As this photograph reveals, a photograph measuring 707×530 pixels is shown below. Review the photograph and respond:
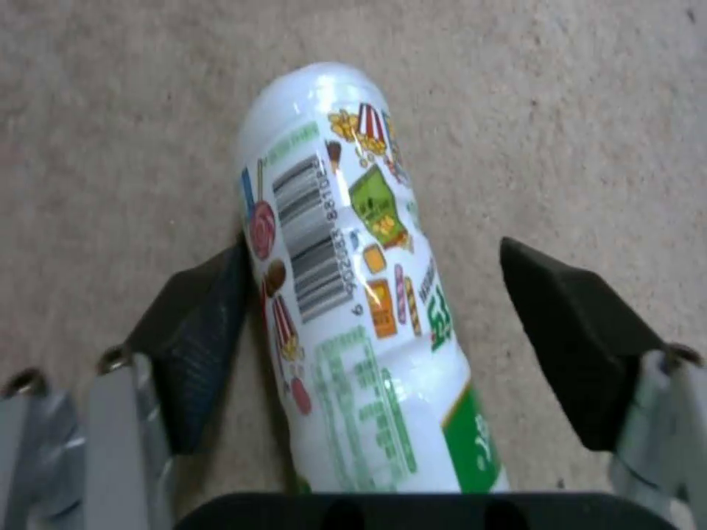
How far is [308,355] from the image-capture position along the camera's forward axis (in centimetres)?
9.2

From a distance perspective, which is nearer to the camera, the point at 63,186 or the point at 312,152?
the point at 312,152

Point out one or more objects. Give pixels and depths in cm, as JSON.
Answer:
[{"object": "bottle", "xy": [353, 294], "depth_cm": 8.9}]

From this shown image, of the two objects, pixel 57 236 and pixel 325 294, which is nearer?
pixel 325 294

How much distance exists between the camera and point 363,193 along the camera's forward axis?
9.4 cm

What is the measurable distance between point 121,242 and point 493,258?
0.148 metres

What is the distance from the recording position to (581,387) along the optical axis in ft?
0.301

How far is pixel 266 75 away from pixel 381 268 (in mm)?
93

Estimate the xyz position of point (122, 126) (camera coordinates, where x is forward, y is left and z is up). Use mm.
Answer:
(126, 82, 37)

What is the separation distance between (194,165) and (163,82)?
2.8 cm

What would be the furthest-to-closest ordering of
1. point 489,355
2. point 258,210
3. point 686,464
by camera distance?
1. point 489,355
2. point 258,210
3. point 686,464

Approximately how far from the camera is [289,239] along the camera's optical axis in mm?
96

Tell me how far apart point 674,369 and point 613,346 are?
0.44 inches

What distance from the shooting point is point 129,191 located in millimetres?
122

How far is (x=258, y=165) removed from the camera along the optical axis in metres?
0.101

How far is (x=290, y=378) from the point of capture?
96 mm

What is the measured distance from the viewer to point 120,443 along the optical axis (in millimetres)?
64

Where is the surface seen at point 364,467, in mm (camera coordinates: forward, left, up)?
(84, -2, -35)
